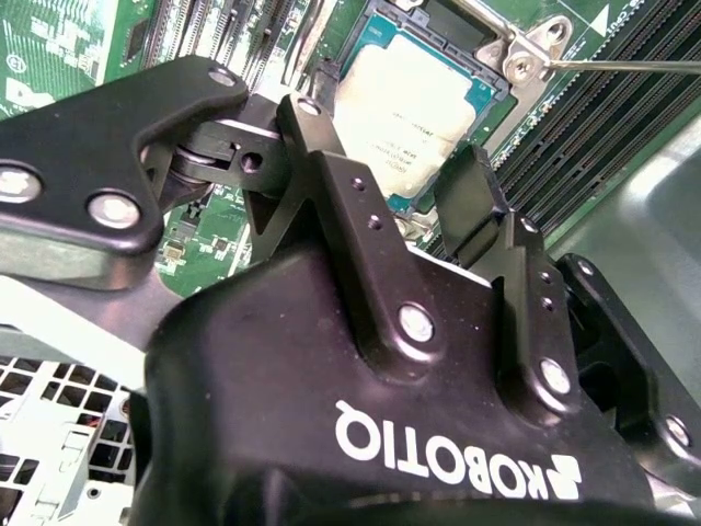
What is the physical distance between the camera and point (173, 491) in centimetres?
5.5

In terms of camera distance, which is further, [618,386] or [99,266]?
[618,386]

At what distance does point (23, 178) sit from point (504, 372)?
87 mm

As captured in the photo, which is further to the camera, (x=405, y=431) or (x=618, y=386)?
(x=618, y=386)

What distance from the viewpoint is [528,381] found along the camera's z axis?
8.0 centimetres

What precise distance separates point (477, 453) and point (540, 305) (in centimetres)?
4.0

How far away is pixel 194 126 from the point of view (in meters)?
0.10

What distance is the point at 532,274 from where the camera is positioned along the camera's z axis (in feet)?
0.34

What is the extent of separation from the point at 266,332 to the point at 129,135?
45 mm

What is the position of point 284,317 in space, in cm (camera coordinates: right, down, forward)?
(-1.1, 1.0, 7.1)

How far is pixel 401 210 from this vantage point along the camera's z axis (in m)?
0.16

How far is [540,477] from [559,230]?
112 millimetres

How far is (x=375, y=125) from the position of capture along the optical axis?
0.451 feet

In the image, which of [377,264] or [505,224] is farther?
[505,224]

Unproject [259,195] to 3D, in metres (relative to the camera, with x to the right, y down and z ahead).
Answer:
(-0.027, -0.018, 0.129)

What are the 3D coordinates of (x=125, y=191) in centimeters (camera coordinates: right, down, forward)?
(-3.7, -1.1, 7.1)

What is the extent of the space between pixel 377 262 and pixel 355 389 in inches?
0.90

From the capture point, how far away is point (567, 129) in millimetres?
143

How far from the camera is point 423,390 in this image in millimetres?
74

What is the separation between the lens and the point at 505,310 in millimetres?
97

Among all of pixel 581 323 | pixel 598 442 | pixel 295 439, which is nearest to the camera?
pixel 295 439

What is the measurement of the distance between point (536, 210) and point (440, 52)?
68mm

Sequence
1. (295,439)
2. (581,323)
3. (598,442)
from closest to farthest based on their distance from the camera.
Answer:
1. (295,439)
2. (598,442)
3. (581,323)
